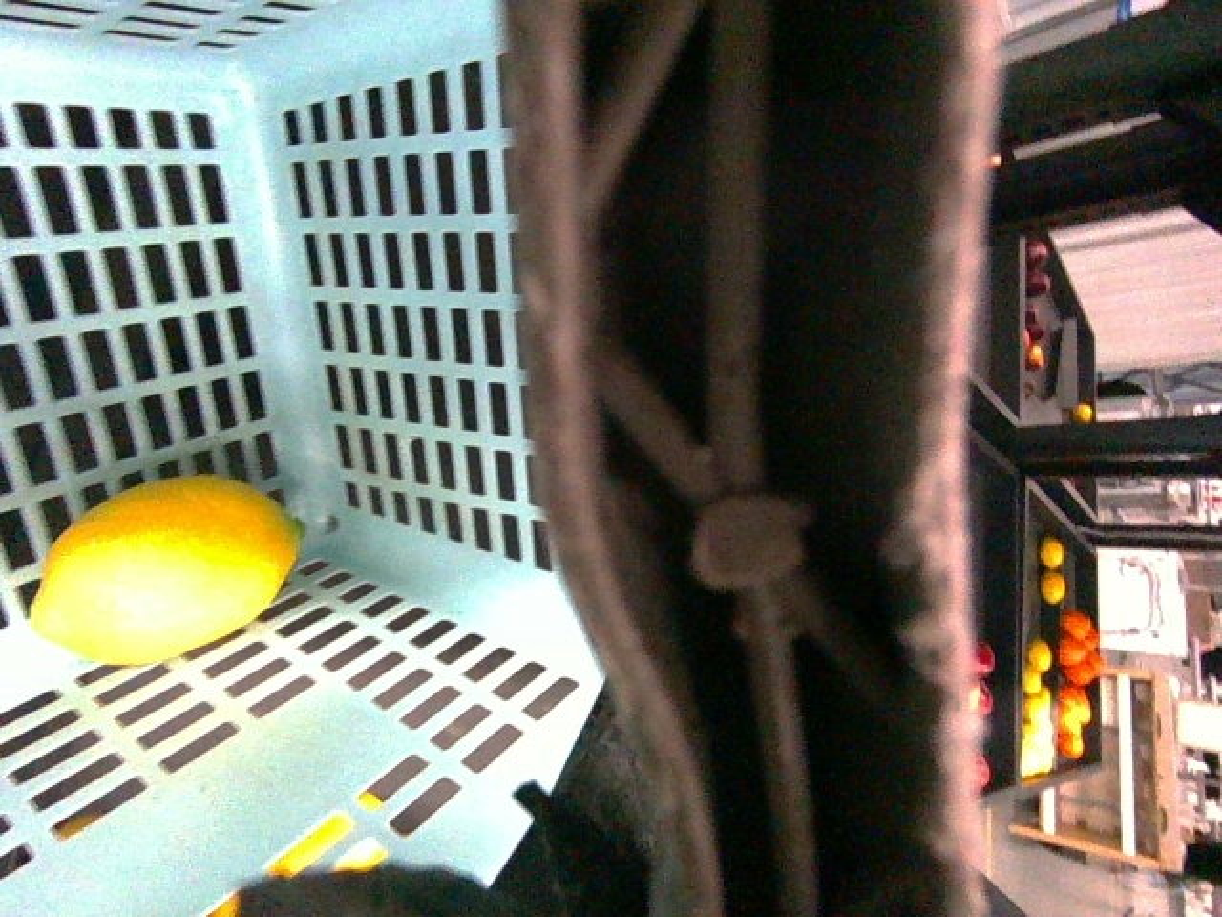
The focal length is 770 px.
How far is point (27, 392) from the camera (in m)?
0.253
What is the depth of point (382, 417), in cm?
31.4
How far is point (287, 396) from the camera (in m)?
0.320
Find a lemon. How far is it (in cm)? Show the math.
Pixel: (163, 566)
Edges: (125, 490), (201, 644)
Apparent size = √((201 − 125)² + (644 − 490)²) = 172 px
Real size ≈ 6.0 cm
Distance from the camera = focal length × real size ÷ apparent size = 770 × 6.0 ÷ 172 = 26.9 cm
